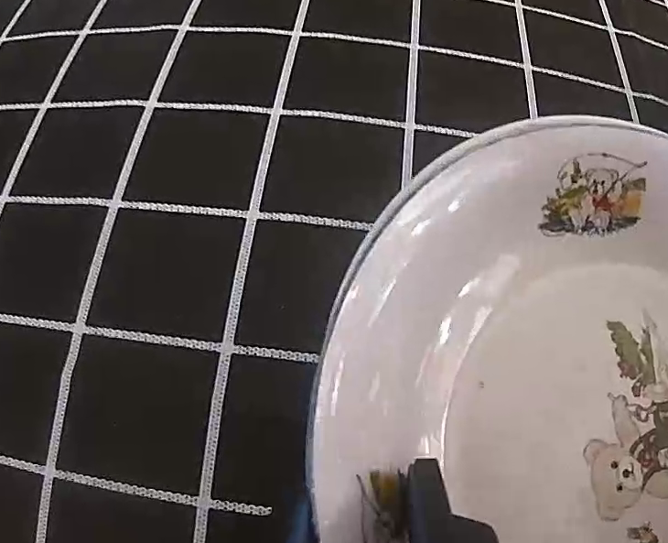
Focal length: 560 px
the bear plate @ (536, 354) depth (from camera) (centimeters): 14.2
camera proximity pixel (455, 521) vs pixel (90, 264): pixel (455, 521)
further back: pixel (326, 447) or pixel (180, 212): pixel (180, 212)
Euclidean pixel (501, 179)–the bear plate @ (536, 354) (centimeters): 4.7
